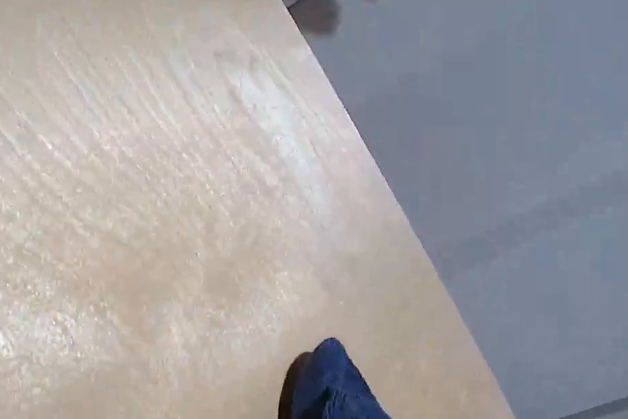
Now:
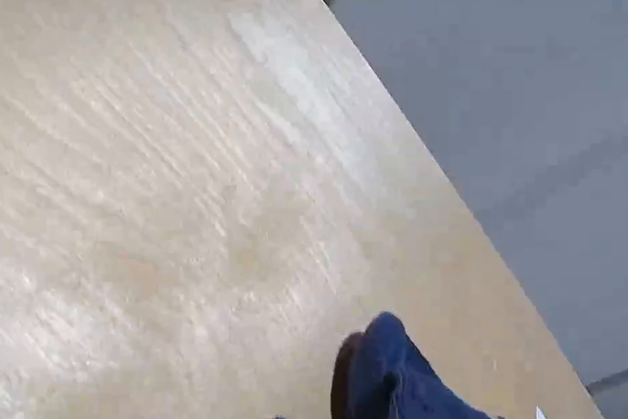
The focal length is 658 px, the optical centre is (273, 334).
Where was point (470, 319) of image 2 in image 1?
[411, 349]
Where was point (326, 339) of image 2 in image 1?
[281, 355]
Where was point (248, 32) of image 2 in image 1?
[242, 86]
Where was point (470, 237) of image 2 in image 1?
[423, 277]
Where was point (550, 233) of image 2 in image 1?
[518, 274]
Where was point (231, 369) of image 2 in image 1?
[199, 371]
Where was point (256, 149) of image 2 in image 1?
[238, 190]
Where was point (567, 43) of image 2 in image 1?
[551, 95]
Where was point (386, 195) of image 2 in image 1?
[348, 236]
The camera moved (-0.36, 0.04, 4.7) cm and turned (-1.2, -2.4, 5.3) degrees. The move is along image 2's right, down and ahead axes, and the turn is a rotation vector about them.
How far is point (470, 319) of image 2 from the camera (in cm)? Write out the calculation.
In image 1: (411, 349)
Lens distortion: small
Without the rotation = (411, 349) rotated by (1.2, 2.4, -5.3) degrees = (440, 321)
Disparity in x = 440 − 470 = -30 px
Pixels from centre = 440 − 273 = 167 px
Depth = (focal length × move right − pixels from centre × move ahead) ÷ disparity = (658 × (-0.36) − 167 × 4.7) ÷ (-30) = (-236.88 − 784.9) ÷ (-30) = -1021.78 ÷ (-30) = 34.1 cm
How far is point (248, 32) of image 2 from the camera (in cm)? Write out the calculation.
In image 1: (242, 86)
Lens distortion: too large to triangulate
Depth by eye ≈ 28.9 cm
